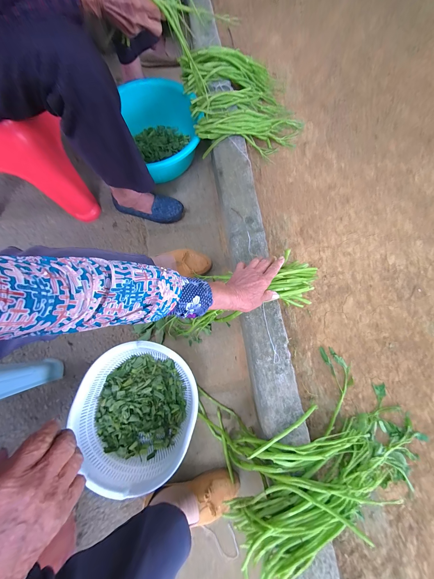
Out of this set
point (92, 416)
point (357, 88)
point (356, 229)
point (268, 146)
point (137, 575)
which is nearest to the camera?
point (137, 575)

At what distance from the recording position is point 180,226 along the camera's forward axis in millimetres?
766

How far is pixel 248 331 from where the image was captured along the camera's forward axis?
53.6 cm

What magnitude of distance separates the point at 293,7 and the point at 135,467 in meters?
1.719

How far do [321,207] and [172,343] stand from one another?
1.969ft

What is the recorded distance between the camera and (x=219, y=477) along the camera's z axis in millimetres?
554

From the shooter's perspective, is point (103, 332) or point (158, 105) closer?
point (103, 332)

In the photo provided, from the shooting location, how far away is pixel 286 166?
0.731m

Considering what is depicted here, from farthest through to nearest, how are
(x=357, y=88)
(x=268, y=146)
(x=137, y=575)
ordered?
(x=357, y=88) > (x=268, y=146) > (x=137, y=575)

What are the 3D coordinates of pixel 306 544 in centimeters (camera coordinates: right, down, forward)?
(15.8, 44.9, 40.5)

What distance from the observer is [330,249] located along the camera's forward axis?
2.151 ft

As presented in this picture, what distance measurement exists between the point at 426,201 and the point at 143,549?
1050 millimetres

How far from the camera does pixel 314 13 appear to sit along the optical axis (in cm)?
93.6

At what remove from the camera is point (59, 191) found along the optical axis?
65.2cm

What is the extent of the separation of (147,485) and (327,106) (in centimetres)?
123.0

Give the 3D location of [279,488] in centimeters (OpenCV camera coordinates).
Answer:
(12.1, 38.1, 44.1)

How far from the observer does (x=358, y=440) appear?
0.433m

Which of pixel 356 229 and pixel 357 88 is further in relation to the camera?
pixel 357 88

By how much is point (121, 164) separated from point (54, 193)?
0.295 meters

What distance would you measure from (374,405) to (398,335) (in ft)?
0.614

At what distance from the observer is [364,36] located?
88.3 centimetres

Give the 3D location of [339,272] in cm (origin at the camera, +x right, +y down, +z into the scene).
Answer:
(34.1, -4.6, 63.7)

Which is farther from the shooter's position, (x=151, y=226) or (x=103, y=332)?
(x=151, y=226)
